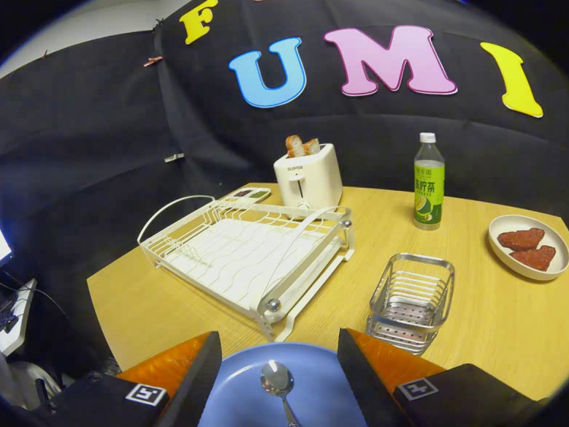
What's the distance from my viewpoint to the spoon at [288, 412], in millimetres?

~153 millimetres

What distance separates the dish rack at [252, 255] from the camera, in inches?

~17.9 inches

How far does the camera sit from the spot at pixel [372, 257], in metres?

~0.386 metres

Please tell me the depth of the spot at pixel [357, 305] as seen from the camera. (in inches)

~11.5 inches

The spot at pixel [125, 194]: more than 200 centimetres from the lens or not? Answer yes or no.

No

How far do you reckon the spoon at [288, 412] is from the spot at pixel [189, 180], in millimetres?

~1132 millimetres

